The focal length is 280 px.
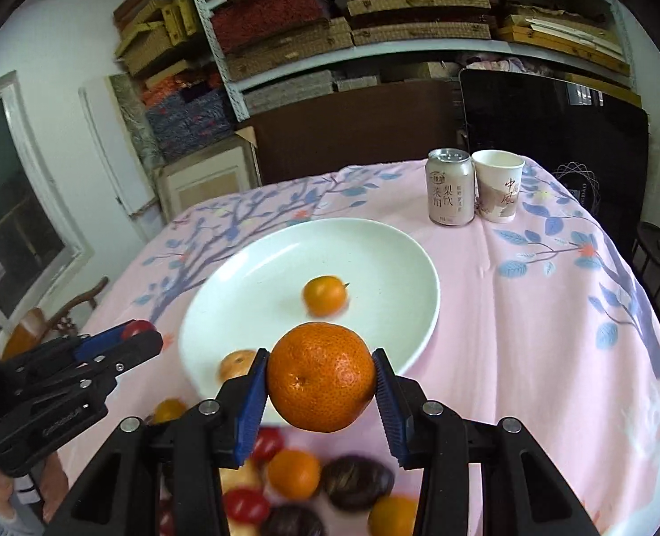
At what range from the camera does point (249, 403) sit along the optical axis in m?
0.076

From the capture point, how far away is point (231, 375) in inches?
7.66

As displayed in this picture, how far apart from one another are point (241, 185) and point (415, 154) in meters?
0.755

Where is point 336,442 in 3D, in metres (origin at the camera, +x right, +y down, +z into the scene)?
(0.006, 0.127, 0.172)

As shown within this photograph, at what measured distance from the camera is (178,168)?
3.956 feet

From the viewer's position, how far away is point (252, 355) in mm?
207

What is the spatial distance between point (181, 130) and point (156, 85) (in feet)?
1.134

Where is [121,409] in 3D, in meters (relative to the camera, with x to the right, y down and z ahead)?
(-0.247, 0.163, 0.224)

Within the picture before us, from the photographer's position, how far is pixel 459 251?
0.296 meters

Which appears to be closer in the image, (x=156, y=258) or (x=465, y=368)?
(x=465, y=368)

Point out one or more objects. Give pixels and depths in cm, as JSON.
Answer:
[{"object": "paper cup", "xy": [498, 184], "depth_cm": 28.2}, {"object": "drink can", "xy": [448, 186], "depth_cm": 30.2}]

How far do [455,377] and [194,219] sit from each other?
60.4cm

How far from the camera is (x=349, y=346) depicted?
10.5 centimetres

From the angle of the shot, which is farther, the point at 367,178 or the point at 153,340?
the point at 367,178

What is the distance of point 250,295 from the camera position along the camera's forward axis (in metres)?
0.314

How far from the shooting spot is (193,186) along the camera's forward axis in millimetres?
1220

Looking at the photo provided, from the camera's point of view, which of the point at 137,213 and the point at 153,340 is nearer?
the point at 153,340

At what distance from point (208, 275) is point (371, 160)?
876 mm
